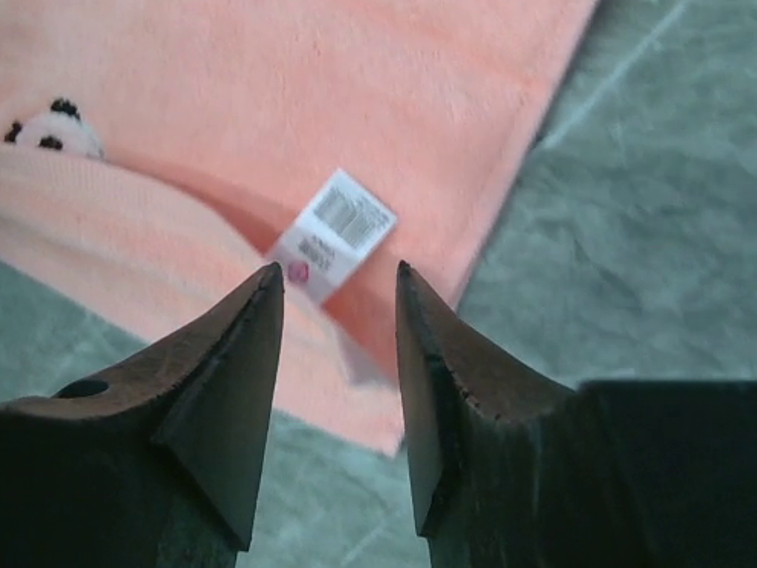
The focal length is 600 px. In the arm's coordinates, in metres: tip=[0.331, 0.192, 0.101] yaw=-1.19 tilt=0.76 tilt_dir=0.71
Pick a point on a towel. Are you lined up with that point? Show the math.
Towel: at (199, 26)
Spot straight below the gripper: (409, 220)
Error right in the image ≈ -0.087 m
Error up in the image ≈ 0.074 m
Image right, in the arm's axes = (cos(yaw), sin(yaw)) = (cos(-1.19), sin(-1.19)) = (0.372, -0.928)
Image up, in the arm's axes = (-sin(yaw), cos(yaw)) = (0.928, 0.372)
Move = error right × image right + error up × image up = -0.087 × (0.372, -0.928) + 0.074 × (0.928, 0.372) = (0.036, 0.108) m
Goal = tip + move = (0.331, 0.192) + (0.036, 0.108) = (0.367, 0.300) m
Length of the move = √(0.036² + 0.108²) = 0.114 m
Lined up (within 0.02 m)? 0.114 ≥ 0.02, so no
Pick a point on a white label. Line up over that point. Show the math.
White label: at (344, 223)
Spot straight below the gripper: (409, 220)
Error right in the image ≈ -0.025 m
Error up in the image ≈ -0.003 m
Image right, in the arm's axes = (cos(yaw), sin(yaw)) = (cos(-1.19), sin(-1.19)) = (0.372, -0.928)
Image up, in the arm's axes = (-sin(yaw), cos(yaw)) = (0.928, 0.372)
Move = error right × image right + error up × image up = -0.025 × (0.372, -0.928) + (-0.003) × (0.928, 0.372) = (-0.012, 0.022) m
Goal = tip + move = (0.331, 0.192) + (-0.012, 0.022) = (0.319, 0.214) m
Length of the move = √((-0.012)² + 0.022²) = 0.025 m
Lined up to begin with (within 0.02 m)? 0.025 ≥ 0.02, so no
